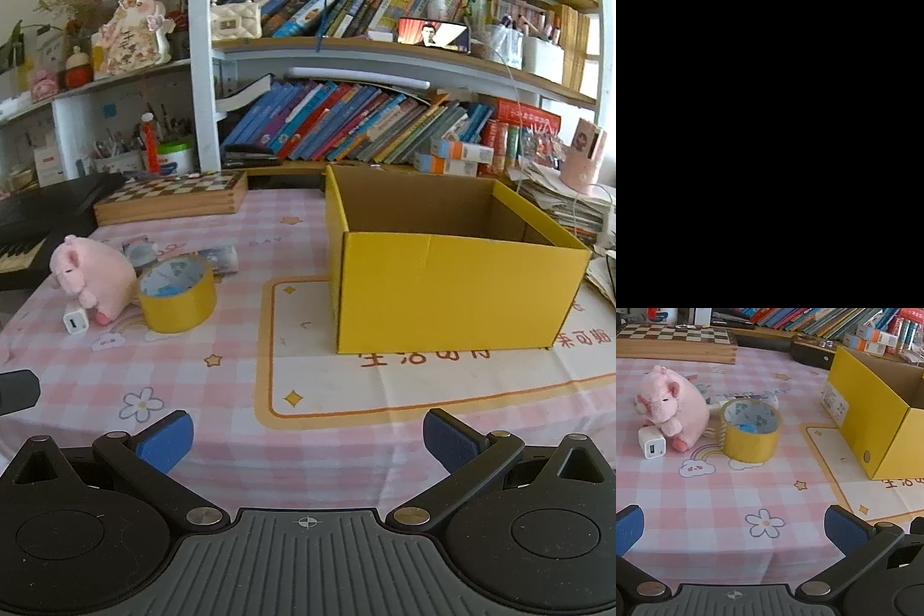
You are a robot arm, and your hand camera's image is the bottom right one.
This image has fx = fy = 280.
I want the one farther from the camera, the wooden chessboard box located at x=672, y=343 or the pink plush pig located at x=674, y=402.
wooden chessboard box
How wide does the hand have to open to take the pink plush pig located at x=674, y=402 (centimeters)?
6.6
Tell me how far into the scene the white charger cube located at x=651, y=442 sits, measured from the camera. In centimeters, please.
32.0
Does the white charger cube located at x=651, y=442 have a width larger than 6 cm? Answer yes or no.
no
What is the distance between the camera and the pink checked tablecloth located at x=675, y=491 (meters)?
0.295
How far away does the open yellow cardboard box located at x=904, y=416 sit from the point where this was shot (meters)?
0.294
